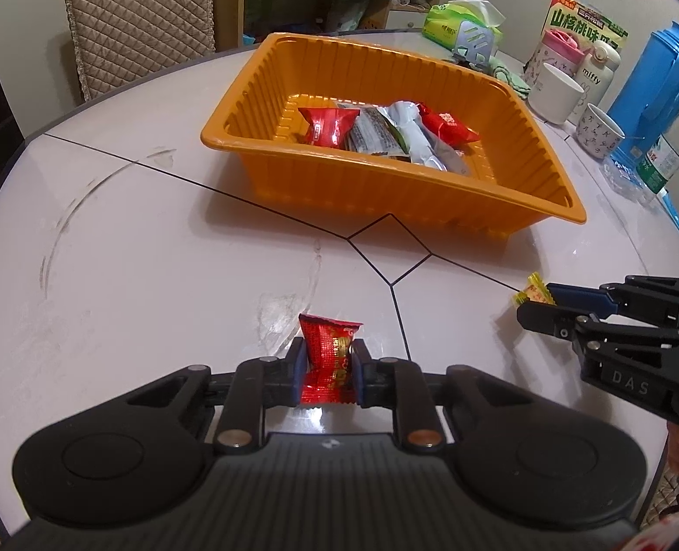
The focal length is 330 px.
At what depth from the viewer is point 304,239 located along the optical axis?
221 mm

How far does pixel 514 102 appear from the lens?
0.270 m

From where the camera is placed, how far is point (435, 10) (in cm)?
47.3

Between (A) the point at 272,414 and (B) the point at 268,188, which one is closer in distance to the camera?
(A) the point at 272,414

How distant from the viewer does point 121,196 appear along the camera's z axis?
0.704ft

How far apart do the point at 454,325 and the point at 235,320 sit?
0.140m

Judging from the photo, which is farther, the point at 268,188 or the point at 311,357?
the point at 268,188

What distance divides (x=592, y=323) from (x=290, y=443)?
16.2 centimetres

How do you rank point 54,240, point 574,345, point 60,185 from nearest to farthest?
point 574,345, point 54,240, point 60,185

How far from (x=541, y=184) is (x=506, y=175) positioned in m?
0.050

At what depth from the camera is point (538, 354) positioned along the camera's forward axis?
205 mm

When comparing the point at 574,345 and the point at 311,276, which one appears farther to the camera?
the point at 311,276

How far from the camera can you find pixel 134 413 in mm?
61

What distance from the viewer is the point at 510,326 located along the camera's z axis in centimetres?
21.3

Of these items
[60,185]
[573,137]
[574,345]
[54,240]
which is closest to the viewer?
[574,345]

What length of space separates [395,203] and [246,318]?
12.9 cm

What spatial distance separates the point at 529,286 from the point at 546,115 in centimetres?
40.6

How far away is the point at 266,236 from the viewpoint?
0.217 metres

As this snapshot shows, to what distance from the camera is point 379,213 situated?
0.796ft

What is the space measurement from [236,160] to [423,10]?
130.9 centimetres

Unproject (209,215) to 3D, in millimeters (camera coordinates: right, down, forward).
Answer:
(-93, -43, 218)

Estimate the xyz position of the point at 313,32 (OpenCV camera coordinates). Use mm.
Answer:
(-97, -950, 1011)

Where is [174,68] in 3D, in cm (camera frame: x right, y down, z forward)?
(-21.9, -27.4, 32.6)
